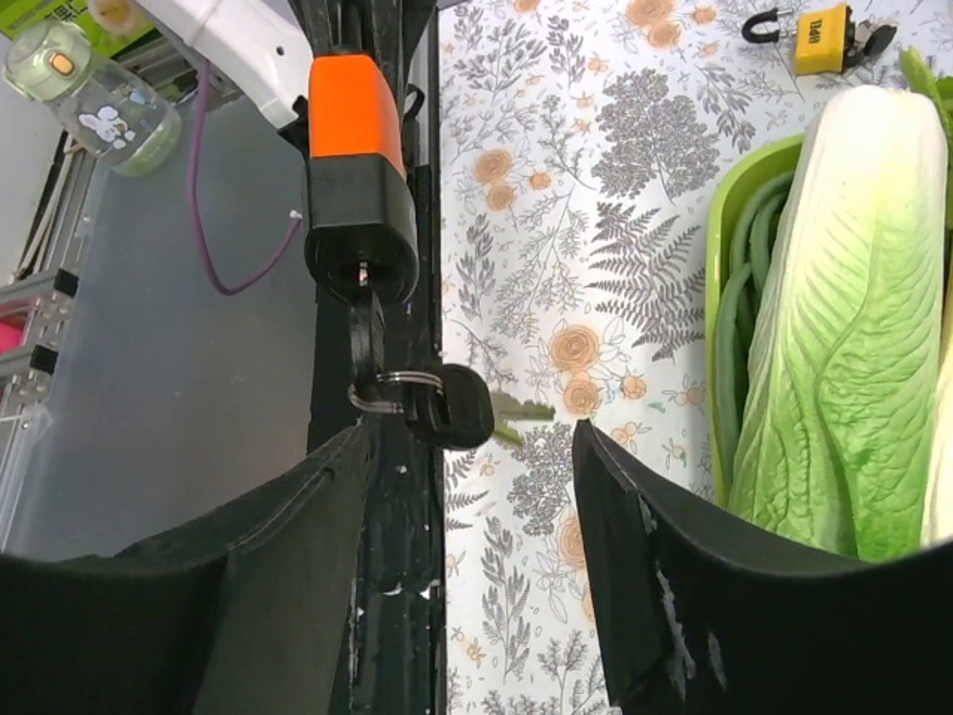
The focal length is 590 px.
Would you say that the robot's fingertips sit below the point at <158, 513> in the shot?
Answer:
no
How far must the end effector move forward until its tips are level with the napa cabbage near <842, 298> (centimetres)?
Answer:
11.7
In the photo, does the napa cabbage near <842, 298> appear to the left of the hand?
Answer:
no
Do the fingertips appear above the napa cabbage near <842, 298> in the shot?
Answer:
no
